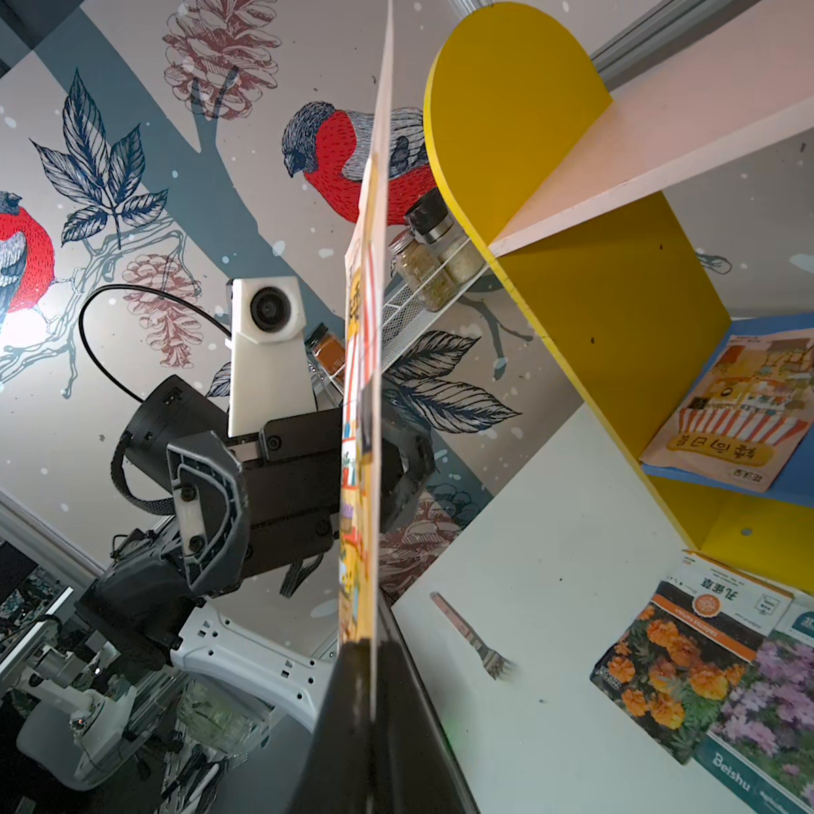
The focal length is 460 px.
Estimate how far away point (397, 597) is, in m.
0.869
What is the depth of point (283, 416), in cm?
25.8
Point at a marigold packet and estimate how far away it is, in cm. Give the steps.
Location: (677, 659)
Edges: (635, 722), (734, 571)
Size in the image = sqrt((734 - 635)^2 + (722 - 571)^2) = 181 px
Real size ≈ 17.3 cm
Distance from the camera = focal length * real size / size in the image = 460 * 17.3 / 181 = 44.0 cm
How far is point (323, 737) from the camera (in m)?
0.069
